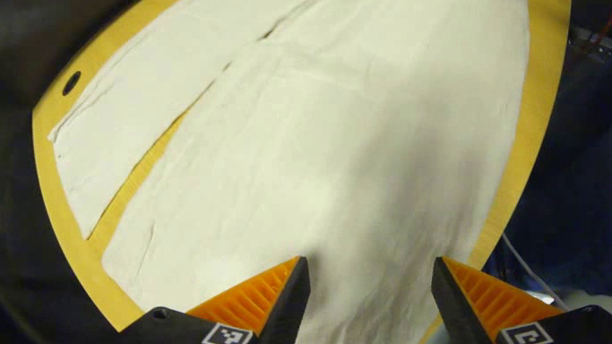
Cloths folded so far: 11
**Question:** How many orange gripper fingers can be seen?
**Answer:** Two

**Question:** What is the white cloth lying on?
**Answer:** The white cloth is lying on a yellow wooden surface.

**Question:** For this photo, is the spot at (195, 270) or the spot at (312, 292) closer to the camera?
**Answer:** The spot at (312, 292)

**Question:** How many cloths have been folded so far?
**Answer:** 11 cloths

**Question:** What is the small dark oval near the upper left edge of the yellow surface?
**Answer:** A hole

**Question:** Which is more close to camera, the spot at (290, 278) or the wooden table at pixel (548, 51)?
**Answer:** The spot at (290, 278)

